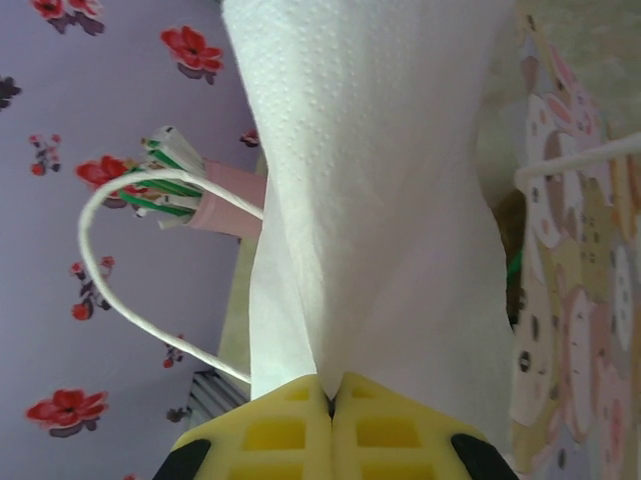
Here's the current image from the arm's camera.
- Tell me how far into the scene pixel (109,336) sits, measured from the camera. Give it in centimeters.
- About 69.0 cm
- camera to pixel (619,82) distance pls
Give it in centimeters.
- About 32.7 cm
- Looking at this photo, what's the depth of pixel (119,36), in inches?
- About 25.0 in
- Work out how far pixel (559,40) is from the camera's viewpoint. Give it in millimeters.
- About 368 mm
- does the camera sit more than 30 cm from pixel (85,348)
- Yes
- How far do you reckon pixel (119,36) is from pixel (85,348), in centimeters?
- About 53.0 cm
